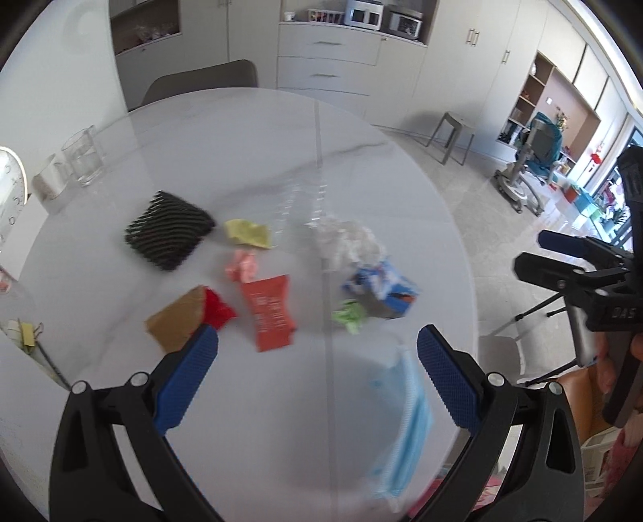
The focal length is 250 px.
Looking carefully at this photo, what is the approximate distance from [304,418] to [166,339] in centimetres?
17.2

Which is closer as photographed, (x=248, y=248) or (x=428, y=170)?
(x=248, y=248)

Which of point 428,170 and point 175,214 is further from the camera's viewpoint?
point 428,170

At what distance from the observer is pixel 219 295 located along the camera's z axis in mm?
296

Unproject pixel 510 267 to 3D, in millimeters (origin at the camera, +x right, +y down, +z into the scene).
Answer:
(1359, 37, 1335)

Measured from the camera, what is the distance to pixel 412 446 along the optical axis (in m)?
0.177

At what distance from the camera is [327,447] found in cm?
21.2

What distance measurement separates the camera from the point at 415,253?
0.361 meters

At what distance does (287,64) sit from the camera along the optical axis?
148.7 centimetres

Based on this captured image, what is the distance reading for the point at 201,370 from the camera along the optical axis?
8.8cm

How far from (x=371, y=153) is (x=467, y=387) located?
521 millimetres

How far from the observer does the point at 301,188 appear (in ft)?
1.348

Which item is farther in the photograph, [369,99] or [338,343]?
[369,99]

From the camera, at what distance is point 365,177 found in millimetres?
446

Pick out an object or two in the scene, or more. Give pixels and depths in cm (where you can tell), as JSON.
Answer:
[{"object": "blue carton", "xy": [386, 287], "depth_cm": 27.8}, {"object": "blue face mask", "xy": [405, 421], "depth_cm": 19.6}, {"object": "yellow binder clip", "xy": [28, 333]}, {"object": "round white table", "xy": [281, 132], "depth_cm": 51.2}, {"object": "brown-and-red wrapper", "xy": [188, 321], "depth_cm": 23.0}, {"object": "black foam net", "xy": [168, 231]}]

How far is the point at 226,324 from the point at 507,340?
149.3 centimetres

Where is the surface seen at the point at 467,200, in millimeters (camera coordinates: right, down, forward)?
(1185, -486, 1638)

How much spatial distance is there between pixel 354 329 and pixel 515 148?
3.249 meters
